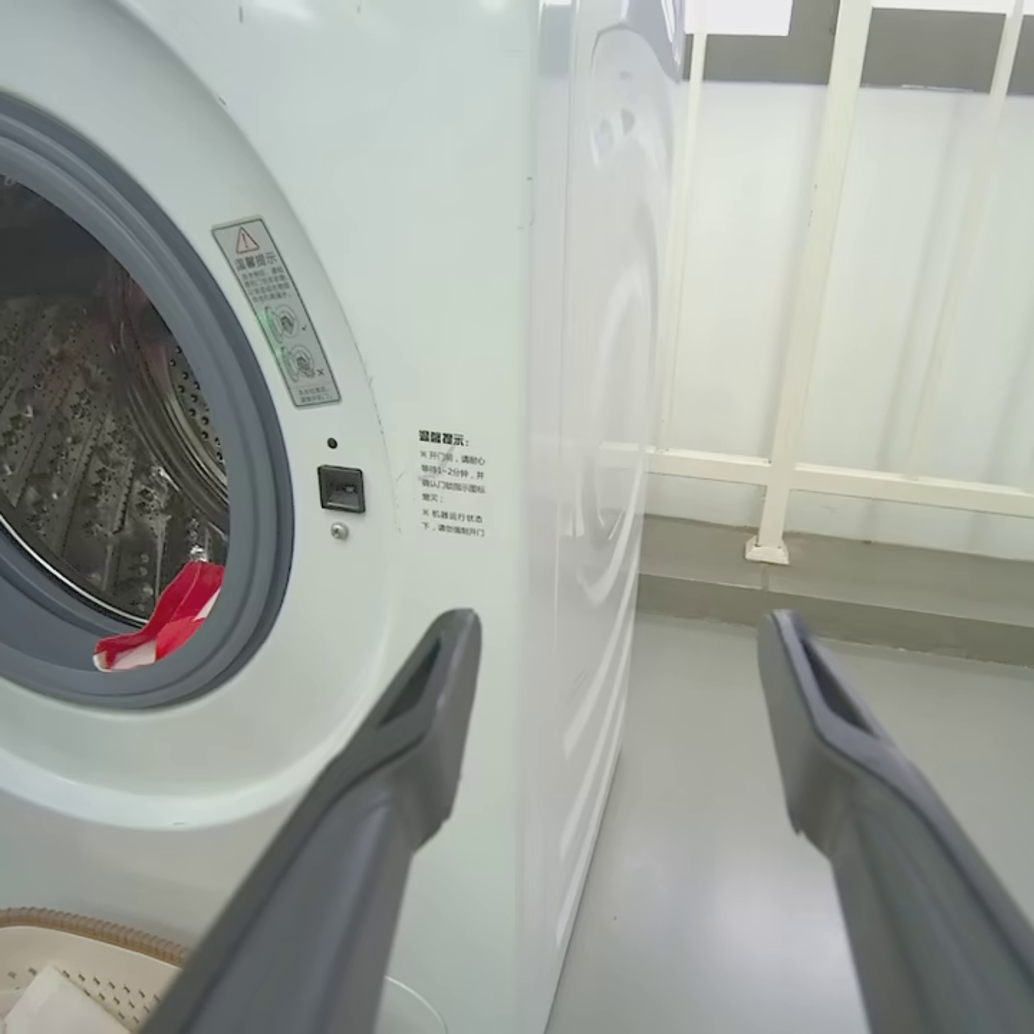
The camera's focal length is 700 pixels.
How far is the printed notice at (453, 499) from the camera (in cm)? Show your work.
Real size ≈ 4.8 cm
Edges: (453, 432), (453, 537)
Size in the image = 537 − 432 = 105 px
Distance = focal length × real size / size in the image = 700 × 4.8 / 105 = 32.0 cm
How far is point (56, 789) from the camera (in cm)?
48.0
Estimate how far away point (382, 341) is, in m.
0.291
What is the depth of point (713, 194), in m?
1.184
